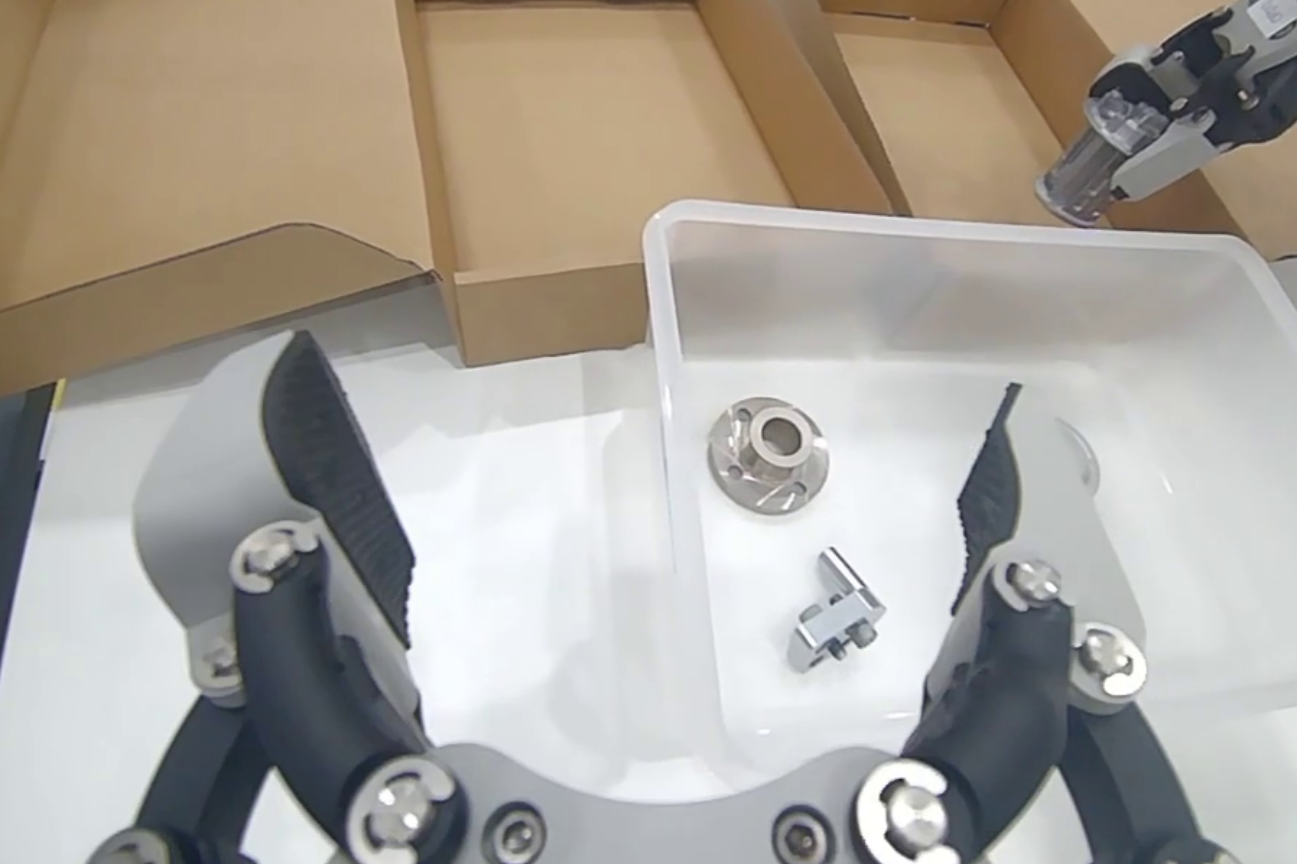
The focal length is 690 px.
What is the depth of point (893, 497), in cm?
32.7
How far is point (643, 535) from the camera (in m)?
0.30
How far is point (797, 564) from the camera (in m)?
0.30
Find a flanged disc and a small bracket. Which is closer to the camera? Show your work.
Flanged disc: pixel (769, 454), depth ≈ 30.8 cm
Small bracket: pixel (838, 611), depth ≈ 27.9 cm
Comparison: 27.9 < 30.8
Closer to the camera: small bracket
